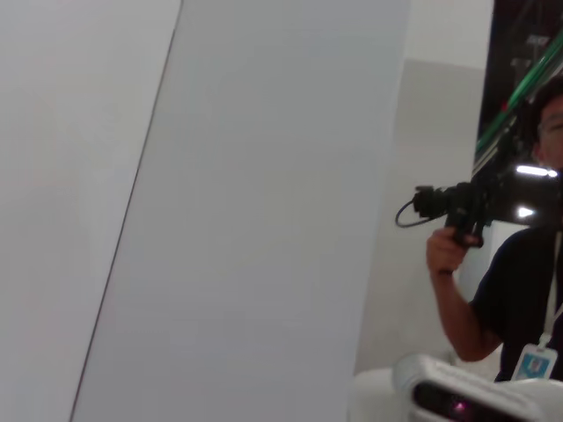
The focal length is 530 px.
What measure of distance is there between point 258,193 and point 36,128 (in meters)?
0.340

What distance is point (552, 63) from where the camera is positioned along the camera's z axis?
3.194 m

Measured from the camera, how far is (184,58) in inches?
34.25

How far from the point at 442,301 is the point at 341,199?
0.478 meters

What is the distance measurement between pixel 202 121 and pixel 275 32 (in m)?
0.189

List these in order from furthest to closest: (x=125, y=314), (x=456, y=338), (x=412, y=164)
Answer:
(x=412, y=164)
(x=456, y=338)
(x=125, y=314)

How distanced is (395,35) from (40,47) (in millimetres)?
539

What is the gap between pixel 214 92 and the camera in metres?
0.856

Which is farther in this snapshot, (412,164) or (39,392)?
(412,164)

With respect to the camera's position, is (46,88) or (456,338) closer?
(46,88)

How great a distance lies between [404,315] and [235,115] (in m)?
1.069

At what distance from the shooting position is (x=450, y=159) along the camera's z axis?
5.785 ft

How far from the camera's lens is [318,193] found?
81.4cm

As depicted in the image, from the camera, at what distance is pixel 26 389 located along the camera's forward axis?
641 mm

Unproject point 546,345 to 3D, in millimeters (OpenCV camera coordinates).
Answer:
(509, 248, 1017)

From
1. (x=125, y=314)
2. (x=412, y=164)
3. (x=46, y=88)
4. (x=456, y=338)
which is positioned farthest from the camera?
(x=412, y=164)

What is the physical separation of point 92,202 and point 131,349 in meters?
0.223

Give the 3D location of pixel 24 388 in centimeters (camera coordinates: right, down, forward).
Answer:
(-29.4, 20.5, 63.4)

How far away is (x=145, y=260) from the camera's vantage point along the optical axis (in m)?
0.806

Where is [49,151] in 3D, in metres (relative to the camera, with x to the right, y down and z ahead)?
(-0.252, -0.069, 0.603)

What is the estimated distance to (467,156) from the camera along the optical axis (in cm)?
176.2

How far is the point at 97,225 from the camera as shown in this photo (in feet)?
2.425

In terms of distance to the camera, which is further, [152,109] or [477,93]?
[477,93]
